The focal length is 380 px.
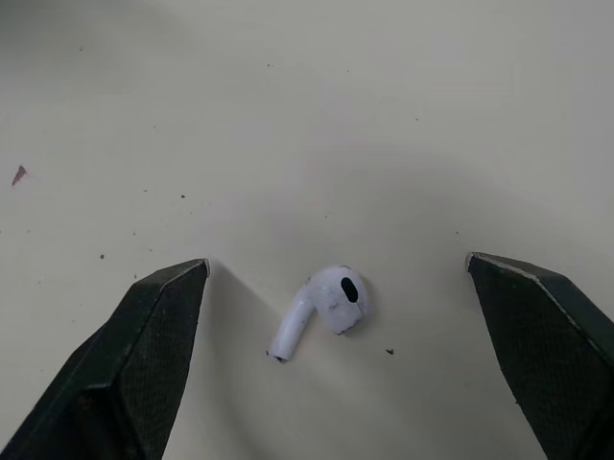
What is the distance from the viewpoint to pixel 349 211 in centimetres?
11.1

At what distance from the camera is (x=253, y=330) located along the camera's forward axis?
4.12 inches

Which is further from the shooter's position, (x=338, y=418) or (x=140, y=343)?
(x=338, y=418)

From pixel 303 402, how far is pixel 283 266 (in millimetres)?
37

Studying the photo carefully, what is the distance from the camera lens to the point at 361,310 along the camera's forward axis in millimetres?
99

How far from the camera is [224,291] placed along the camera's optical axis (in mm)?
108

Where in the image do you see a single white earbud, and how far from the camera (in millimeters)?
(323,305), 99 millimeters

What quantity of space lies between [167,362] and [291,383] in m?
0.039

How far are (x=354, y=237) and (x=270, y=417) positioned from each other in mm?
54

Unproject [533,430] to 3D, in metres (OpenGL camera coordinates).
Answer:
(0.044, -0.039, -0.073)

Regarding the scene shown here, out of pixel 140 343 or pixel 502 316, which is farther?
pixel 502 316

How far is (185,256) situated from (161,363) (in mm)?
46

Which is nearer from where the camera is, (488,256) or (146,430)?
(146,430)

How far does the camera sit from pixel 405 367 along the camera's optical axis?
9.9 cm

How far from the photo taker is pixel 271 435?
9.7 centimetres

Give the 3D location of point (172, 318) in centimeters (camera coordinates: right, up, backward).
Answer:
(-2.8, -1.8, -7.7)

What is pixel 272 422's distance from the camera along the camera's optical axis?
9.8cm

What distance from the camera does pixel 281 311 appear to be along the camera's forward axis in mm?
105
